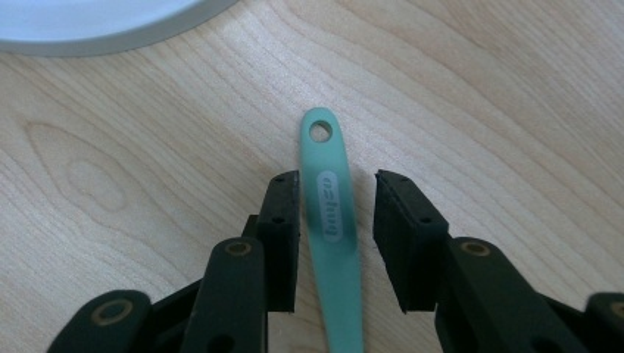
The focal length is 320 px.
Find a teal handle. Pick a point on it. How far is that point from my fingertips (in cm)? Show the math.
Where the fingertips would meet: at (336, 194), depth ≈ 11.2 cm
Teal handle: at (325, 175), depth ≈ 10.3 cm
Ahead = object depth - fingertip depth = 10.3 - 11.2 = -0.9 cm
Right of the fingertips ≈ -0.4 cm
Down from the fingertips ≈ -0.7 cm
Distance = √(ahead² + right² + down²) = √((-0.9)² + (-0.4)² + (-0.7)²) = 1.2 cm
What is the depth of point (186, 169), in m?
0.115
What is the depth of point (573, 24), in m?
0.120
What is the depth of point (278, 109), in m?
0.116
